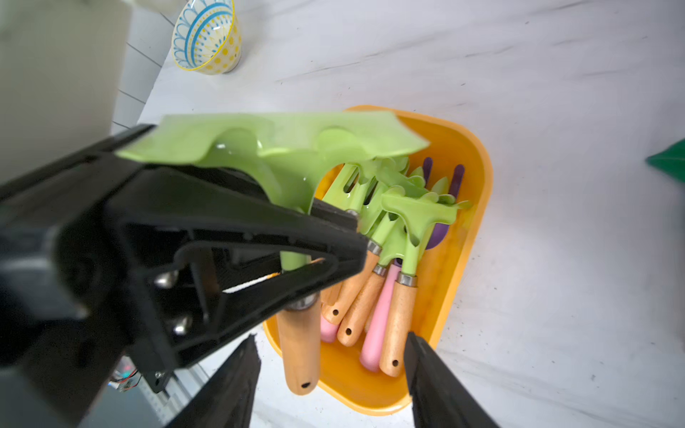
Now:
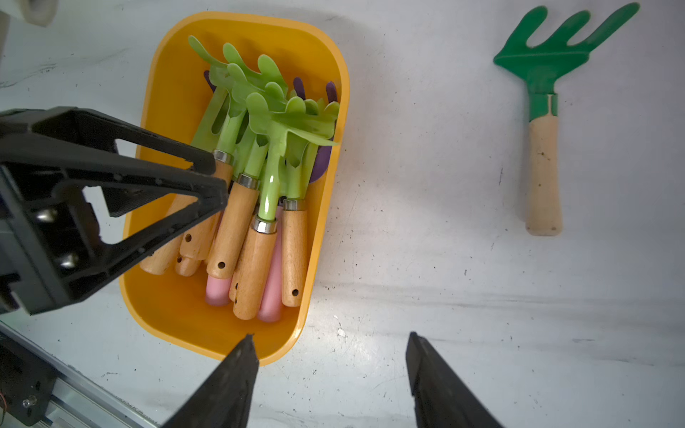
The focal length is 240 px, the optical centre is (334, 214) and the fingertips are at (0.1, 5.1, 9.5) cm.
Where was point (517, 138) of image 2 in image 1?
[673, 243]
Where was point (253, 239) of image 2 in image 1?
[367, 295]
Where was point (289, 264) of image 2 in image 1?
[394, 334]
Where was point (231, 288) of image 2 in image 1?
[340, 331]
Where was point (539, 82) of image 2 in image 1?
out of view
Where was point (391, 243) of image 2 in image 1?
[503, 324]
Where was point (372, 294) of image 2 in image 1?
[475, 370]
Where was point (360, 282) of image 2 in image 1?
[463, 354]
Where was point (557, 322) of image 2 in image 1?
out of view
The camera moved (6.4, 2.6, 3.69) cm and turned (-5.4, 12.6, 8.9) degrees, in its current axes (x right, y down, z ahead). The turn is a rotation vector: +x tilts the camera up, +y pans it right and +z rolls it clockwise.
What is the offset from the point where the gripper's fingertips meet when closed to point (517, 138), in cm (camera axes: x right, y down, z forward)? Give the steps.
Same point in image 1: (673, 243)
Lens distortion: small, but non-square pixels can throw off triangulation
Estimated depth ≈ 21.3 cm
Right of the camera ≈ 16.2 cm
Down from the camera ≈ -6.3 cm
From the fingertips = (right, down, depth) − fingertips = (16.2, -6.3, 21.3) − (0.1, 5.1, 9.5) = (16.1, -11.4, 11.8) cm
Between the fingers? no
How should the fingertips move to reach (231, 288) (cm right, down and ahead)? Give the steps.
Same point in image 1: (340, 331)
Lens distortion: small
Without the rotation = (340, 331) rotated by (5.4, -12.6, -8.9) degrees = (304, 307)
Shift in x = 304 − 231 = 73 px
Pixels from centre = 304 − 334 = -30 px
Depth = (focal length × move right − pixels from centre × move ahead) ÷ shift = (240 × 6.4 − (-30) × 3.69) ÷ 73 = (1536 − (-110.7)) ÷ 73 = 1646.7 ÷ 73 = 22.6 cm
Right of the camera ≈ -9.8 cm
Down from the camera ≈ 6.5 cm
From the fingertips = (right, down, depth) − fingertips = (-9.8, 6.5, 22.6) − (0.1, 5.1, 9.5) = (-9.9, 1.4, 13.1) cm
Between the fingers? no
